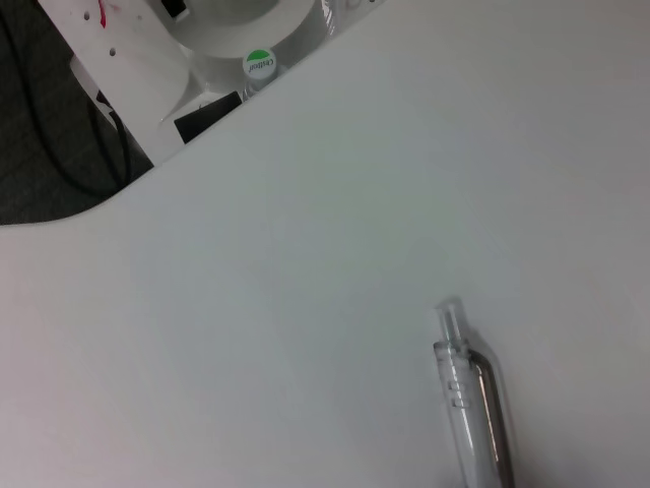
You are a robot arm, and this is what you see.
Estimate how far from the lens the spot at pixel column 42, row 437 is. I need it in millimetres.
198 mm
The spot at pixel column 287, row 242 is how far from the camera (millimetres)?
201 mm
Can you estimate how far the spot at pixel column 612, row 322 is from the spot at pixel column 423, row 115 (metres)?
0.089 m
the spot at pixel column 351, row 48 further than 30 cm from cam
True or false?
false
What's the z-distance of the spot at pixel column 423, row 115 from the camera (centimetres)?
20.3 cm
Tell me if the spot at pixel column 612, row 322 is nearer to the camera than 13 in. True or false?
true
